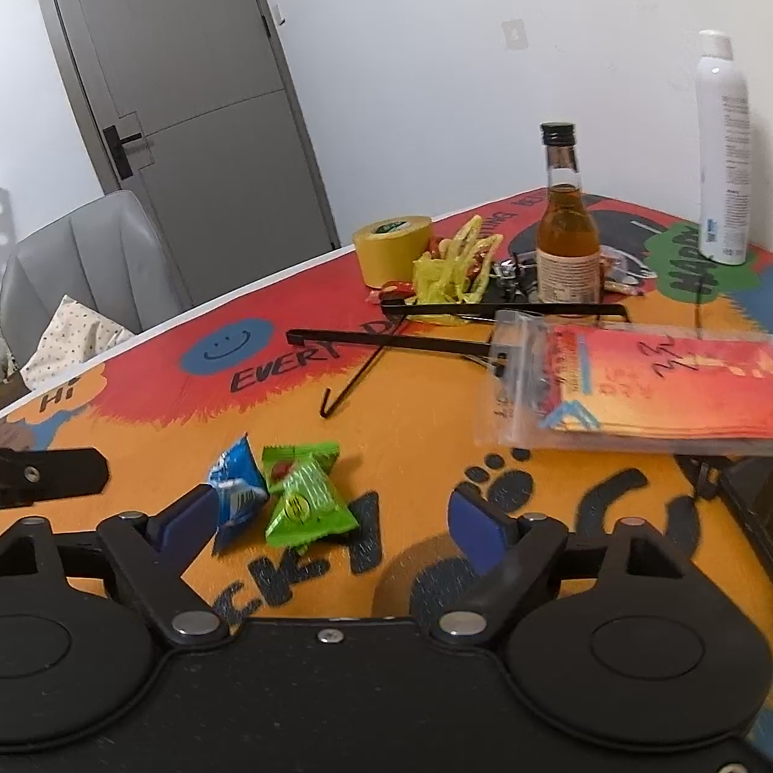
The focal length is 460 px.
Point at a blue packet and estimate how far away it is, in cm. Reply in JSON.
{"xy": [234, 477], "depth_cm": 23.6}
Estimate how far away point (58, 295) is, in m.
0.954
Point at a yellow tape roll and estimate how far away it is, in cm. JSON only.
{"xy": [386, 249], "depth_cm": 40.9}
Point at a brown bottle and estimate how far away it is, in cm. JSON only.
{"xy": [566, 240], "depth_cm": 28.7}
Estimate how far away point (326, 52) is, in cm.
120.2
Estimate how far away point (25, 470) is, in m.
0.123
